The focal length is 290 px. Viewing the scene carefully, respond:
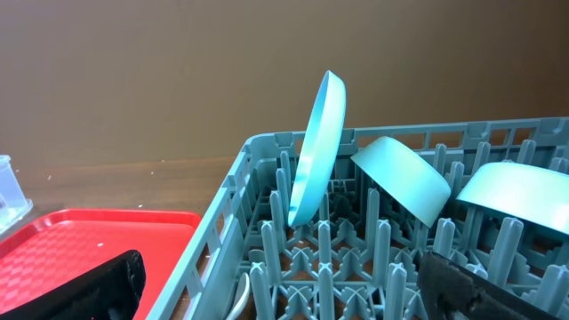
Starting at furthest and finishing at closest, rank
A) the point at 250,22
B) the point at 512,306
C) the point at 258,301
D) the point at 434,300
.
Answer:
the point at 250,22, the point at 258,301, the point at 434,300, the point at 512,306

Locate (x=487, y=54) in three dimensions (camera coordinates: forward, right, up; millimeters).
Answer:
(510, 367, 188)

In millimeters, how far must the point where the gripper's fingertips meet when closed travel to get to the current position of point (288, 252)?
259

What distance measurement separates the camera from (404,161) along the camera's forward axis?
29.1 cm

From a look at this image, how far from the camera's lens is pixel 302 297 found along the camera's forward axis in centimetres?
26.7

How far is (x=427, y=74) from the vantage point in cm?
53.3

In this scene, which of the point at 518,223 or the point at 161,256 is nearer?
the point at 518,223

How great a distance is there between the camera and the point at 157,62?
56.3 centimetres

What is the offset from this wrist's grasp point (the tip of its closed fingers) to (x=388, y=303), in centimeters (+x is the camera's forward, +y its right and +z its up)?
(13.0, 8.4, -7.7)

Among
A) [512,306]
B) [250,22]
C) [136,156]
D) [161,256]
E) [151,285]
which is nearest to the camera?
[512,306]

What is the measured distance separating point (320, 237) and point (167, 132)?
0.477 m

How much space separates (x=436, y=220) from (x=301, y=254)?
161 mm

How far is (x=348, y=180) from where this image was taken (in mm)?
462

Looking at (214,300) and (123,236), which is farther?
(123,236)

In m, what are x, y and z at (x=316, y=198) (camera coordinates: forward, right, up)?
(0.280, 0.033, -0.037)

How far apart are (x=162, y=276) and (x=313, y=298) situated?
18.2 cm

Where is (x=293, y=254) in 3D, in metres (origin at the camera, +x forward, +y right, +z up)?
(0.330, 0.014, -0.108)

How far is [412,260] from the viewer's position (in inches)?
12.50

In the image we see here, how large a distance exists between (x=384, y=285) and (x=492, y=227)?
0.137m

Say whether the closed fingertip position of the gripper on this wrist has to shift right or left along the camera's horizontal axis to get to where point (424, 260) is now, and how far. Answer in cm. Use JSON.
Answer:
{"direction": "right", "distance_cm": 4.6}

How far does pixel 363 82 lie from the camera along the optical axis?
548mm

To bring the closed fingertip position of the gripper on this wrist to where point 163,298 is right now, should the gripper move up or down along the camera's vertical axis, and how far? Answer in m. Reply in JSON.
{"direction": "down", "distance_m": 0.059}

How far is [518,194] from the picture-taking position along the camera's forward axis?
0.808 feet

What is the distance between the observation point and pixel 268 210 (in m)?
0.427

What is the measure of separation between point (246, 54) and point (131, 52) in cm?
22.8

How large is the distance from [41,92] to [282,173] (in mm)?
590

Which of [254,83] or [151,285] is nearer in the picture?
[151,285]
